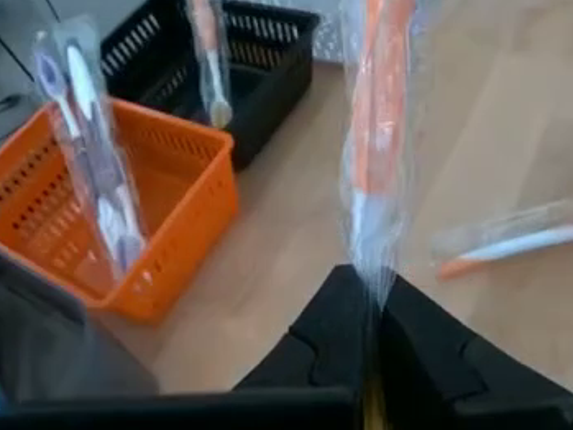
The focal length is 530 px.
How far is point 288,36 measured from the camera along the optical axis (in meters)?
0.357

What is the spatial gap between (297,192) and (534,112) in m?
0.151

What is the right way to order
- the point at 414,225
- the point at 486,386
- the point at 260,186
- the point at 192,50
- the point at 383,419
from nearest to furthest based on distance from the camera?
the point at 486,386 < the point at 383,419 < the point at 414,225 < the point at 260,186 < the point at 192,50

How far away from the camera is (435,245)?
0.280 meters

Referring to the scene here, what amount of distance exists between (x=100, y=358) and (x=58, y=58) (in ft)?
0.702

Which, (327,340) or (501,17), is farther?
(501,17)

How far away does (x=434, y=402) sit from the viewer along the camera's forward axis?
6.4cm

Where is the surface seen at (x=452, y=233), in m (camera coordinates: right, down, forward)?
(0.089, 0.010, 0.281)

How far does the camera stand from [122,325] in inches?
12.08

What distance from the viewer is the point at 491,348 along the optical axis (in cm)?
7.0

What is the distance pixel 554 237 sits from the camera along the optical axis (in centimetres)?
25.9

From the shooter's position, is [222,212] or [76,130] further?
[76,130]

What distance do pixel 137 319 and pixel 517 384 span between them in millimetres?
249

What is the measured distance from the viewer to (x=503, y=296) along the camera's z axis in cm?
25.5

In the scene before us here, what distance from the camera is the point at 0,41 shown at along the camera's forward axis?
2367 millimetres

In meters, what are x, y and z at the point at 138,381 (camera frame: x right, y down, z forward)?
(-0.071, 0.080, 0.263)

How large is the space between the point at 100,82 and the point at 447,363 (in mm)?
319

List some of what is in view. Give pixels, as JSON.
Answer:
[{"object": "orange handle", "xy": [378, 105]}]
